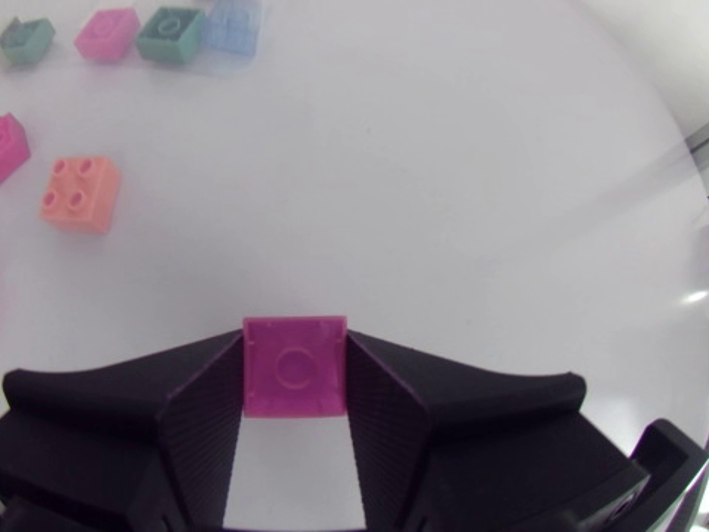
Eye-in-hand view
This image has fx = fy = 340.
Subtracting the depth of the spot at (296, 485) from that of the spot at (460, 250) gives 4.4cm.
Measured point to point, the spot at (149, 127) and the spot at (525, 361) are 23.1cm apart.
The image puts the spot at (133, 278) at a depth of 12.1cm.
Looking through the camera, the spot at (149, 127) is about 13.8cm away.
